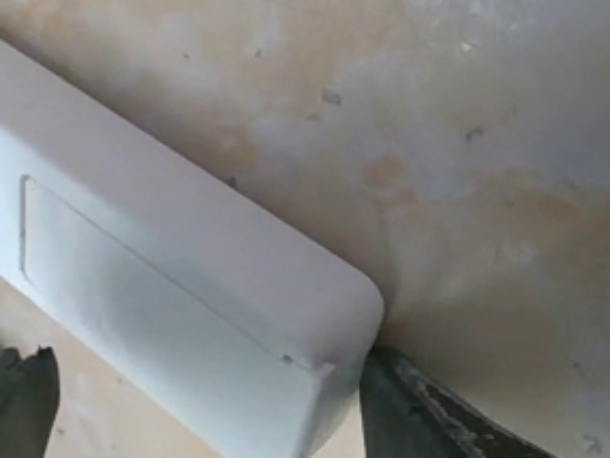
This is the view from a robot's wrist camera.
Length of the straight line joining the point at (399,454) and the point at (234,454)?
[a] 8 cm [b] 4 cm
b

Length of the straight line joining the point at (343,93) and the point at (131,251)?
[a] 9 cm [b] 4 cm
b

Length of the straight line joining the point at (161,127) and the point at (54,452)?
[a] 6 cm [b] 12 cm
b

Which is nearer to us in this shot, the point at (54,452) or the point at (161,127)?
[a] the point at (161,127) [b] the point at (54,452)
a

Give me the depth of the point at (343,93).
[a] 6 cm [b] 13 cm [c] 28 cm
b

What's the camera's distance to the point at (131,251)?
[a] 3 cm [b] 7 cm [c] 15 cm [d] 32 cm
c

